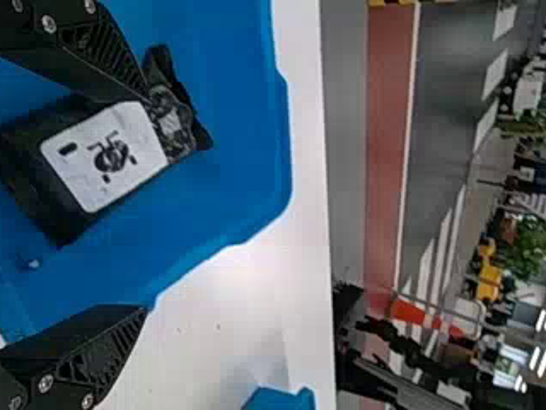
Give the depth of the packet @ <106, 161> relative to the camera.
(A) 0.486 m (B) 0.236 m
Answer:
B
Give the depth of point <58, 216> relative to the camera.
(A) 0.478 m (B) 0.239 m
Answer:
B
Give the depth of point <232, 371> relative to the camera.
(A) 0.476 m (B) 1.219 m (C) 1.950 m (D) 0.762 m
Answer:
A
Give the depth of point <330, 23> relative to the camera.
(A) 1.840 m (B) 0.532 m (C) 0.990 m (D) 3.422 m
Answer:
A
Give the depth of point <154, 323> relative to the camera.
(A) 0.672 m (B) 0.351 m
Answer:
B
Give the depth of point <101, 371> relative to the camera.
(A) 0.146 m (B) 0.379 m (C) 0.610 m (D) 0.236 m
Answer:
A
Please verify whether the lens is less than 10 m from point <451, 122>.
(A) No (B) Yes
Answer:
B
How far off is point <538, 298> from whoever took this picture?
(A) 19.121 m (B) 2.755 m (C) 10.024 m (D) 5.255 m
Answer:
C
